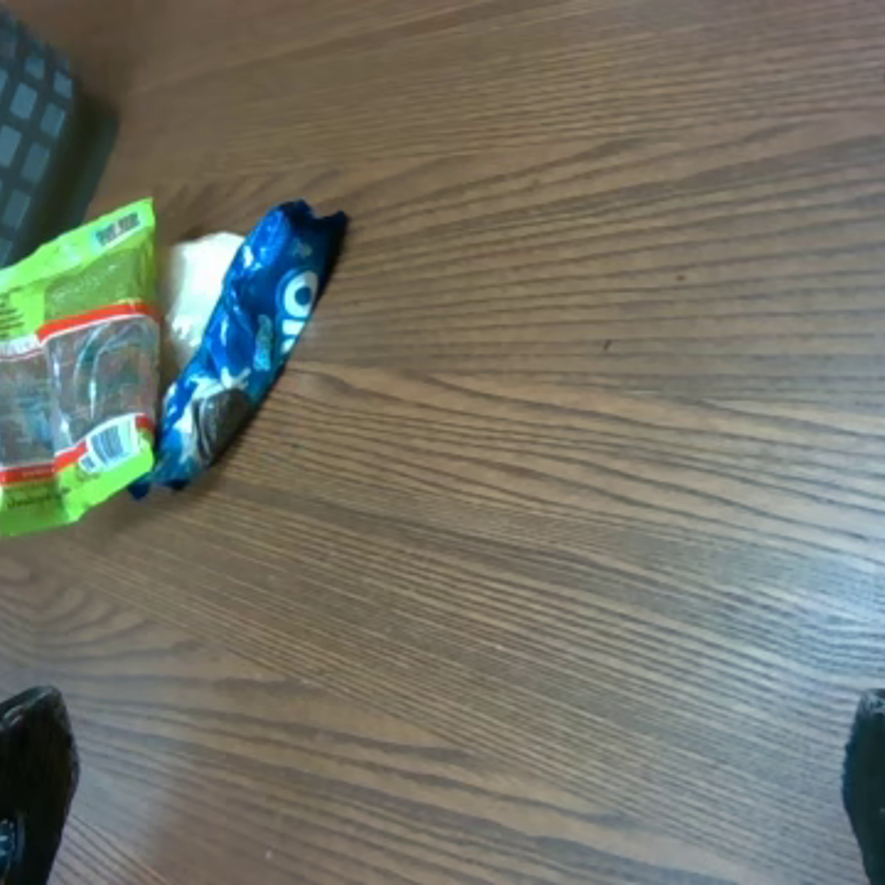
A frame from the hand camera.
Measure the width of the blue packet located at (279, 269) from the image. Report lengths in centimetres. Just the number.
4.4
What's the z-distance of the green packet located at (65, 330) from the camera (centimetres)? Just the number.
46.2
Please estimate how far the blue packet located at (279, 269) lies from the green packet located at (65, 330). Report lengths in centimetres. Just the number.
13.8
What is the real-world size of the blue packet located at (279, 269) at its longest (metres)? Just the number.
0.171
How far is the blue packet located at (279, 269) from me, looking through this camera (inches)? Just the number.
17.0
